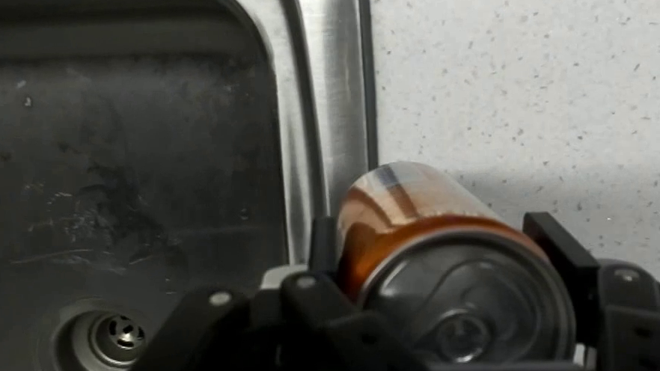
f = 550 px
Comparing the spot at pixel [227, 90] and the can at pixel [405, 203], the more distant object is the spot at pixel [227, 90].
The range from the camera to the spot at pixel [289, 192] is 11.5in.
The photo places the spot at pixel [133, 128] at a depth of 15.7in.
Of the spot at pixel [185, 309] and the spot at pixel [506, 1], nearest the camera position is the spot at pixel [185, 309].
Seen from the camera, the spot at pixel [342, 243] lies at a depth of 6.3in.
